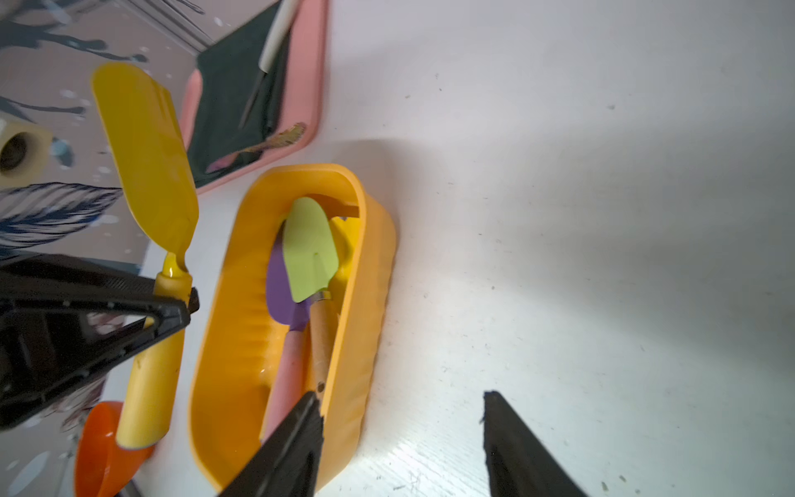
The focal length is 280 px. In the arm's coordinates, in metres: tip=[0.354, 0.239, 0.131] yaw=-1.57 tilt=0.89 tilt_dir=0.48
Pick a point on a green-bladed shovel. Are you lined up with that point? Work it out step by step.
Green-bladed shovel: pixel (309, 250)
Going straight down, the gripper lands at: (483, 371)
Error right in the picture ≈ -0.141 m
Error up in the picture ≈ 0.092 m
Picture right, in the arm's axes = (cos(yaw), sin(yaw)) = (cos(-1.57), sin(-1.57)) = (0.001, -1.000)
Picture up, in the arm's axes = (-sin(yaw), cos(yaw)) = (1.000, 0.001)
Move = error right × picture right + error up × picture up = -0.141 × (0.001, -1.000) + 0.092 × (1.000, 0.001) = (0.092, 0.141) m
Goal = tip + move = (0.354, 0.239) + (0.092, 0.141) = (0.446, 0.380) m
Length of the move = √(0.092² + 0.141²) = 0.168 m
Lined up (within 0.02 m)? 0.168 ≥ 0.02, so no
